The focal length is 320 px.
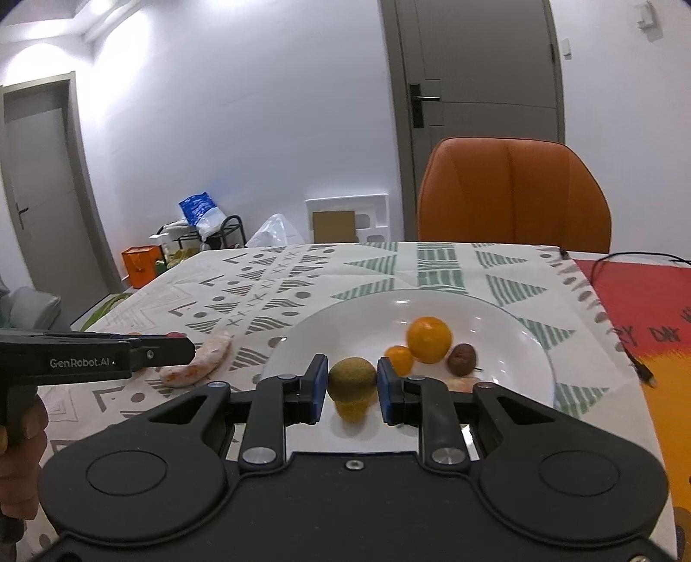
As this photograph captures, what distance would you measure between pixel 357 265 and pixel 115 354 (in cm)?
35.2

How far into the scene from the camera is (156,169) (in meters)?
1.898

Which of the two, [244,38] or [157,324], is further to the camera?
[244,38]

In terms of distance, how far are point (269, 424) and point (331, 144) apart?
172.6 cm

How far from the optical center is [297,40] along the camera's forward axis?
134.6 cm

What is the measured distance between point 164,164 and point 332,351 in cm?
226.3

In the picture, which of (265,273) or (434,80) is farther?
(434,80)

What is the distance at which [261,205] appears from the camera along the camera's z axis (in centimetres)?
186.0

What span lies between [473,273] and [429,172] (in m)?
0.346

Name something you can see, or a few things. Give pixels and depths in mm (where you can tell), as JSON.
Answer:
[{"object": "white plate", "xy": [510, 346], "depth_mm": 228}, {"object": "dark brown fruit", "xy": [462, 359], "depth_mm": 231}, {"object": "green-brown kiwi", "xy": [352, 381], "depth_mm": 122}, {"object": "pale netted packet", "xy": [199, 365]}]

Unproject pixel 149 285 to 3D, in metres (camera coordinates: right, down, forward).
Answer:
(-0.372, 0.000, 0.499)

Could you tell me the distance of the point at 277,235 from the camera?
5.483 feet

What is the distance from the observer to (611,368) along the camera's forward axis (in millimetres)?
198

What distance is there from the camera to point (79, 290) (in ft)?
6.362

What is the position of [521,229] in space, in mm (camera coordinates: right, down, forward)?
(395, -133, 683)

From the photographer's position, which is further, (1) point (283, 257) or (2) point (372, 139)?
(2) point (372, 139)

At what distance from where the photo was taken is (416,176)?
157.5cm

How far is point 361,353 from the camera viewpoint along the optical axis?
0.273m
